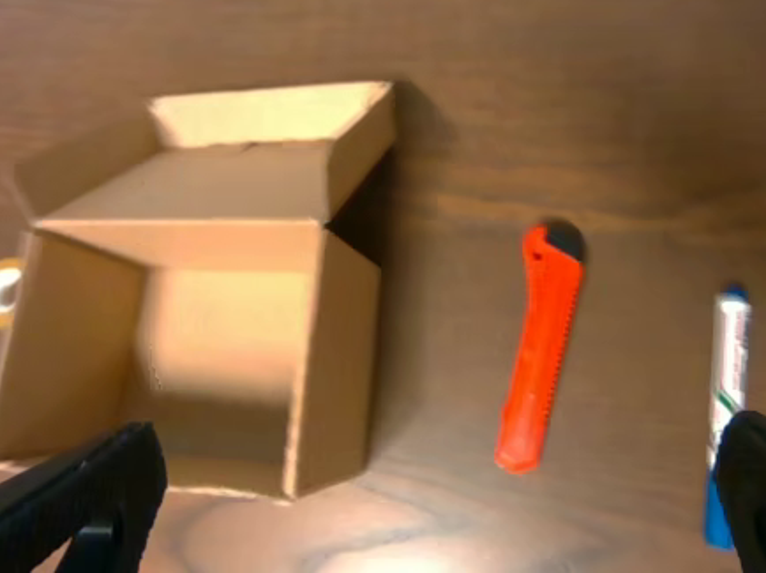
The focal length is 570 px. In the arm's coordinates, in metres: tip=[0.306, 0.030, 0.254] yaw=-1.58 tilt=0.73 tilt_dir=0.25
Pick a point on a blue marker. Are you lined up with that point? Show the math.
Blue marker: at (733, 307)
Where the gripper would land, going straight down: (533, 429)
Offset right in the image ≈ 0.114 m
Offset up in the image ≈ 0.067 m
Image right, in the arm's axes = (cos(yaw), sin(yaw)) = (cos(-1.58), sin(-1.58)) = (-0.009, -1.000)
Image up, in the arm's axes = (-sin(yaw), cos(yaw)) = (1.000, -0.009)
Move = offset right × image right + offset up × image up = 0.114 × (-0.009, -1.000) + 0.067 × (1.000, -0.009) = (0.066, -0.115) m
New position = tip + move = (0.306, 0.030) + (0.066, -0.115) = (0.372, -0.085) m
Distance to move = √(0.066² + (-0.115)²) = 0.133 m
Lined up (within 0.02 m)? 0.133 ≥ 0.02, so no
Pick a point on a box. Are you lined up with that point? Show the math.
Box: at (193, 327)
Where the gripper would land, going straight down: (533, 429)
Offset right in the image ≈ -0.239 m
Offset up in the image ≈ 0.068 m
Image right, in the arm's axes = (cos(yaw), sin(yaw)) = (cos(-1.58), sin(-1.58)) = (-0.009, -1.000)
Image up, in the arm's axes = (-sin(yaw), cos(yaw)) = (1.000, -0.009)
Move = offset right × image right + offset up × image up = -0.239 × (-0.009, -1.000) + 0.068 × (1.000, -0.009) = (0.070, 0.238) m
New position = tip + move = (0.306, 0.030) + (0.070, 0.238) = (0.376, 0.268) m
Distance to move = √(0.070² + 0.238²) = 0.248 m
Lined up (within 0.02 m)? 0.248 ≥ 0.02, so no
